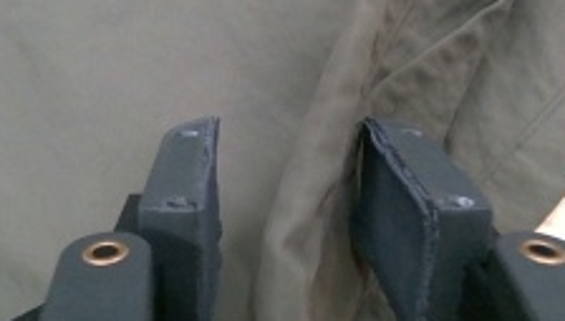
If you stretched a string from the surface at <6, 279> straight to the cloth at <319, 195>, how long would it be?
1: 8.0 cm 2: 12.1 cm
1
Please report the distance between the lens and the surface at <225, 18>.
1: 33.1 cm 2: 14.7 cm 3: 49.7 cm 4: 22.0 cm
2
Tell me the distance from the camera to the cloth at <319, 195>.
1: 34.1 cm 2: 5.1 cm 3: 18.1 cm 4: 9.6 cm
4
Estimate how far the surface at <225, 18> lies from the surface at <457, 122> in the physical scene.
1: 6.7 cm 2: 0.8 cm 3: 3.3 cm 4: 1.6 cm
1
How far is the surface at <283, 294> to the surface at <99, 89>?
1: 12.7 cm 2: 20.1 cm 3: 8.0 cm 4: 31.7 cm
3
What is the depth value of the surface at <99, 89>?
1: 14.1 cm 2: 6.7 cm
1
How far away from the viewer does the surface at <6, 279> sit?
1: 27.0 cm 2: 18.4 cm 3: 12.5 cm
3
